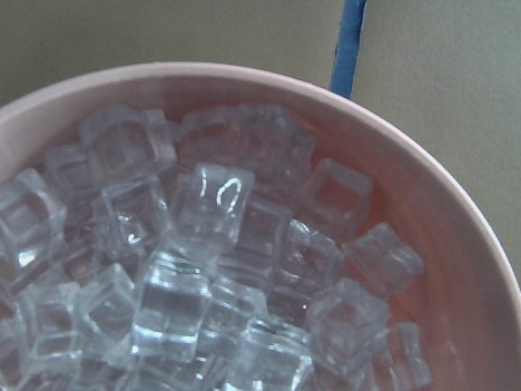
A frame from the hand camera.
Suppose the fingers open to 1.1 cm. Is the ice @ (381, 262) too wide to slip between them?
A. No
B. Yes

B.

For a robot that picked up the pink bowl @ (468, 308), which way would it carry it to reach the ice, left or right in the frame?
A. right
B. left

B.

